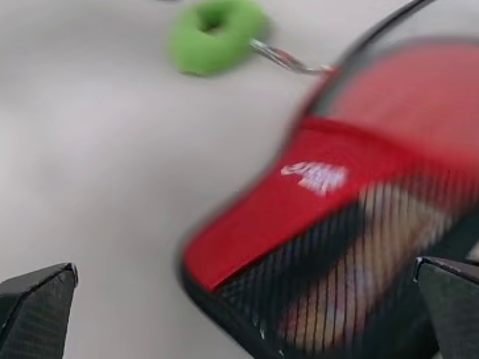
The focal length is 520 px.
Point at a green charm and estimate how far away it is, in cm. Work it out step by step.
Pixel: (218, 33)
Edge pixels: (171, 57), (264, 10)
Apparent size = sqrt((264 - 171)^2 + (57 - 10)^2) = 104 px
True size: about 7.5 cm
Depth = focal length * true size / apparent size = 520 * 7.5 / 104 = 37.5 cm
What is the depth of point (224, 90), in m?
0.341
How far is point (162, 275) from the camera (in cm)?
27.0
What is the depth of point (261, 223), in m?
0.270
